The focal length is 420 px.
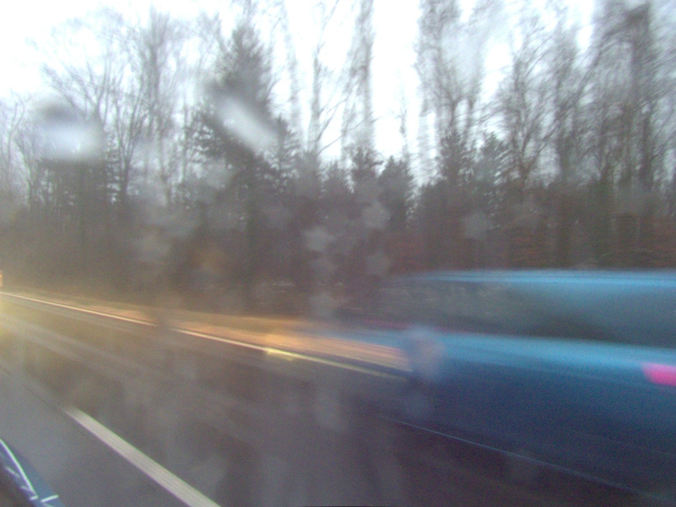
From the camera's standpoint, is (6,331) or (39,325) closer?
(6,331)

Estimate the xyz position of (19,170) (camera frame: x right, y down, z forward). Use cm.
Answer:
(-4388, -1114, 5945)

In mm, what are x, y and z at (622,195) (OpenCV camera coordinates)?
(8826, -1755, 12813)

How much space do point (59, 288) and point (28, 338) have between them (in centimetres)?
2802

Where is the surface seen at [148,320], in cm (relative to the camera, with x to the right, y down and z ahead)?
(-541, 184, 1220)

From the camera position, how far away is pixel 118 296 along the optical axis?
2947cm

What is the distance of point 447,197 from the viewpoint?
64.3 ft

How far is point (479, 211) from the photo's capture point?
15.1 m

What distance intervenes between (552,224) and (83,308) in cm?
1738

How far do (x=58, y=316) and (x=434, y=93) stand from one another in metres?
14.2

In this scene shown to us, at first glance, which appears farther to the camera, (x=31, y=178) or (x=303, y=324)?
(x=31, y=178)

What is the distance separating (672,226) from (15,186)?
72062 mm

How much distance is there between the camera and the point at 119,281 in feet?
114

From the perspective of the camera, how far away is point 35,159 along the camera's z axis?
57.4 metres

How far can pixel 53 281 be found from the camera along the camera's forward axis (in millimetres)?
36878

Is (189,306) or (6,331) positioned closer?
(6,331)

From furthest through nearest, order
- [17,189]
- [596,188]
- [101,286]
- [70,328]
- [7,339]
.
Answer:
[17,189] > [101,286] > [596,188] > [70,328] > [7,339]

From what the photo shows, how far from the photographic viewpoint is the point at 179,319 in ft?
41.1

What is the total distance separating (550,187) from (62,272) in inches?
1662

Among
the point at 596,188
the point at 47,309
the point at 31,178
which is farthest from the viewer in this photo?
the point at 31,178

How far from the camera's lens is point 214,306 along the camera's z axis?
18.9 meters

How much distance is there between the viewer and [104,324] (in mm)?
10884

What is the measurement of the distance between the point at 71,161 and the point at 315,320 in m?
53.4
